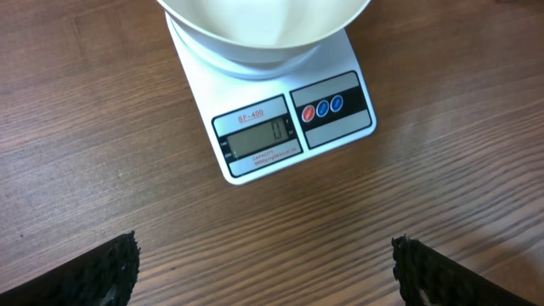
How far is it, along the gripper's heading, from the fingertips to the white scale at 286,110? roughly 165mm
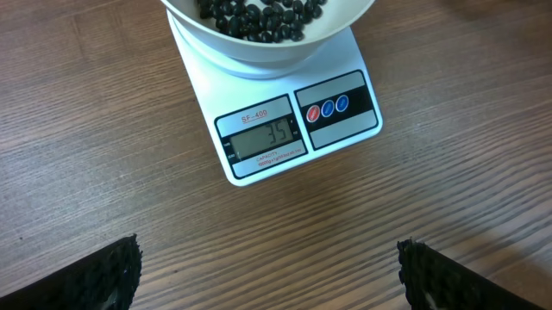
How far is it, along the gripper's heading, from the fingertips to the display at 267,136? roughly 153mm
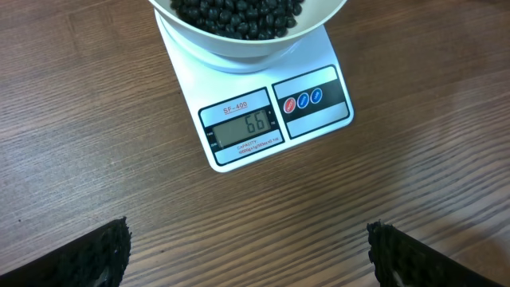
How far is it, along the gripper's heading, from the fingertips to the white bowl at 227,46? roughly 111mm
